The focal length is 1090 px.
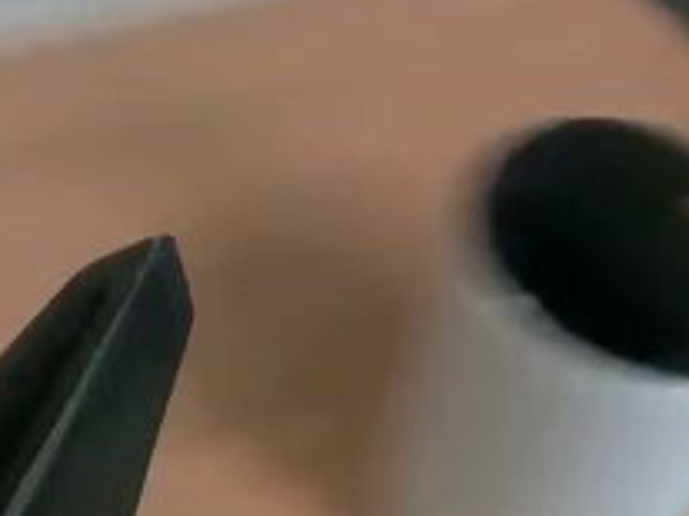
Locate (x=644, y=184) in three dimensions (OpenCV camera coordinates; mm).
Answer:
(125, -31, 441)

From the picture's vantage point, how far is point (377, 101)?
769 mm

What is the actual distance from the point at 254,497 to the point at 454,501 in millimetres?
113

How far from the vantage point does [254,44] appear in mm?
793

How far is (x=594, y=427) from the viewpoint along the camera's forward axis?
0.399m

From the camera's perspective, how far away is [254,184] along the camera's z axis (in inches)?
27.43

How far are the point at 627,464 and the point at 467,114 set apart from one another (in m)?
0.411

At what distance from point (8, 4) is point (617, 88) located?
43.9 centimetres

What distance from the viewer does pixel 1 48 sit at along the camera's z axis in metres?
0.761

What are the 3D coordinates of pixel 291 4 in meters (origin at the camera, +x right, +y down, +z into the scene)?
(-0.037, -0.189, 0.836)

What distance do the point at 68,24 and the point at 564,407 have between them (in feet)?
1.711

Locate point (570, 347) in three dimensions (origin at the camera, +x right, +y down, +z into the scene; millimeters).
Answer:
(82, 32, 383)

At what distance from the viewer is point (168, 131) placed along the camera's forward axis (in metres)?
0.724

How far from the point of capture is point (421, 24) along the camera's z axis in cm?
84.1

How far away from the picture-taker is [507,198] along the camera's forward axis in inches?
16.40

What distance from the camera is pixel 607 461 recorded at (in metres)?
0.411

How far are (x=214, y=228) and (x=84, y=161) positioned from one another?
9.6 cm

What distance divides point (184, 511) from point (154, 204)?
0.693 feet
